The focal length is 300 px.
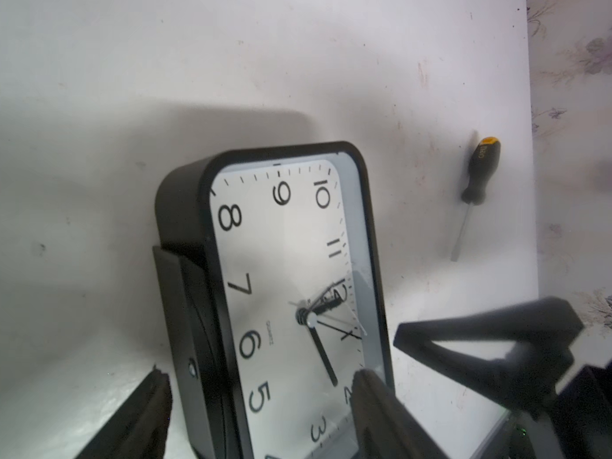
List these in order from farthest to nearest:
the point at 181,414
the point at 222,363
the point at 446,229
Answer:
the point at 446,229
the point at 181,414
the point at 222,363

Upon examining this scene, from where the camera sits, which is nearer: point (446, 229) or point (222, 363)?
point (222, 363)

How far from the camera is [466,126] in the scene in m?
0.378

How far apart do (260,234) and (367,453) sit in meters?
0.078

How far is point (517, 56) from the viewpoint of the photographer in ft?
1.825

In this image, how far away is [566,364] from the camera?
16.9 cm

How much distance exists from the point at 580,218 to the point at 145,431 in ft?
2.692

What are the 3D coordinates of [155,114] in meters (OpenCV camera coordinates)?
(-0.065, -0.046, 0.117)

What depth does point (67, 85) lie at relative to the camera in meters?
0.095

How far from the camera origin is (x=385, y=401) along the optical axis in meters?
0.083

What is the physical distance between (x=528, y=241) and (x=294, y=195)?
1.939 feet

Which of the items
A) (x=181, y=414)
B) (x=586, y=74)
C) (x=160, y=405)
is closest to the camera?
(x=160, y=405)

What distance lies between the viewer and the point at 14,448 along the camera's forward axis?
88 mm

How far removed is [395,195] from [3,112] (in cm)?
24.6

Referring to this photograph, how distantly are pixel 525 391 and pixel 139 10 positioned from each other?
25.9 cm

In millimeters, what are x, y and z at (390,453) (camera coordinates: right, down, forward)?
(19, 50, 76)

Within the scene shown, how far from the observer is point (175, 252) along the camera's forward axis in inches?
4.35

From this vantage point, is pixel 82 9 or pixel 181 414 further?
pixel 181 414

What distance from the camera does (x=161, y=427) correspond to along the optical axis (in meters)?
0.084

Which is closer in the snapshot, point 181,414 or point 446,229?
point 181,414

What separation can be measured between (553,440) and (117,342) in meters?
0.207

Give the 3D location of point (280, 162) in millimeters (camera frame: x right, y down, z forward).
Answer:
(-12, -28, 129)

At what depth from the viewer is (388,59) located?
0.831ft
